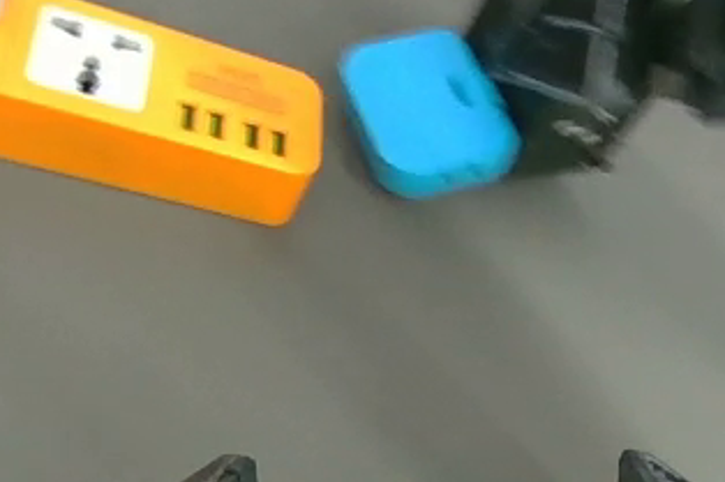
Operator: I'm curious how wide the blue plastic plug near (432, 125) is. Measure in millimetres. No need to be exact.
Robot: 61
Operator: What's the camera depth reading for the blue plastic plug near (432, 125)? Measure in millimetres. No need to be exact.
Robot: 347
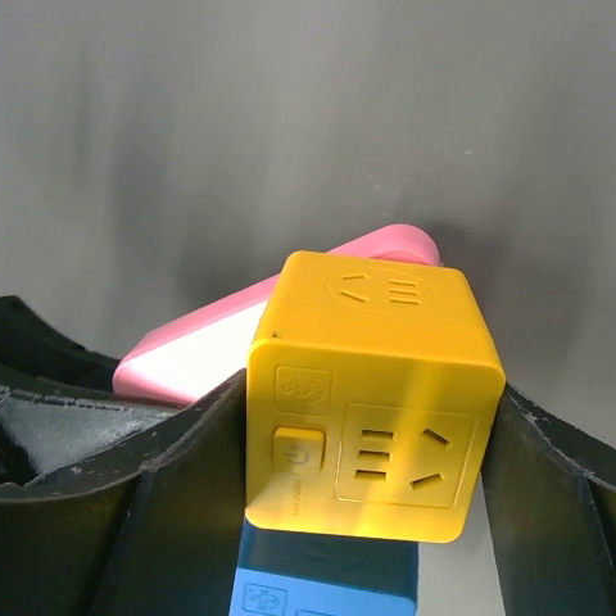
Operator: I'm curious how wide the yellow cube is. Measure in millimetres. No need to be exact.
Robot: 57
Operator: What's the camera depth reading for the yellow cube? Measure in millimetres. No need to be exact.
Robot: 113
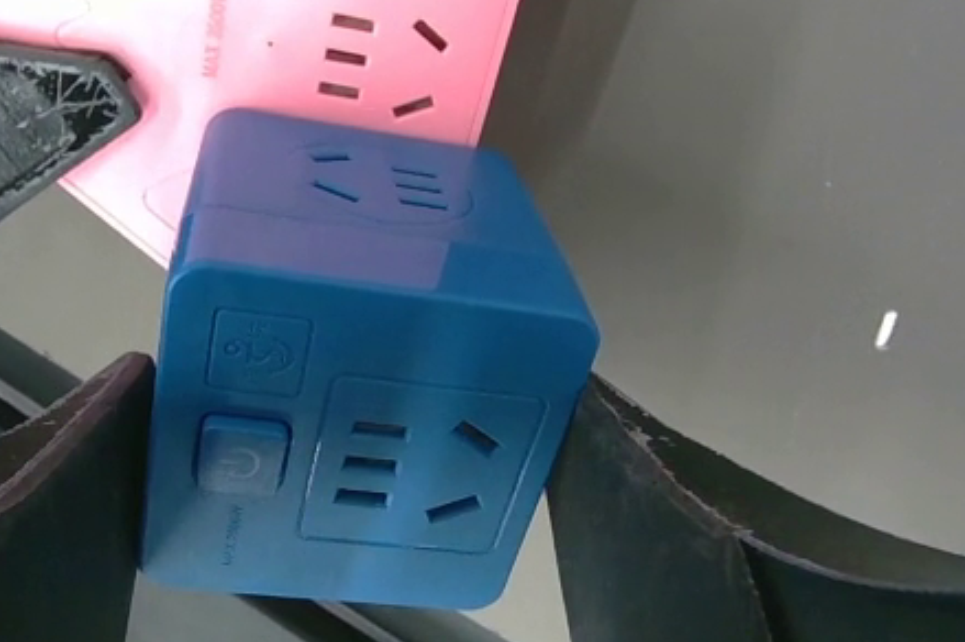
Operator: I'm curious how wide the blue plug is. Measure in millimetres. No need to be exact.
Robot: 58
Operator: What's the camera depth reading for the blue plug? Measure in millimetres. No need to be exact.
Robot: 115
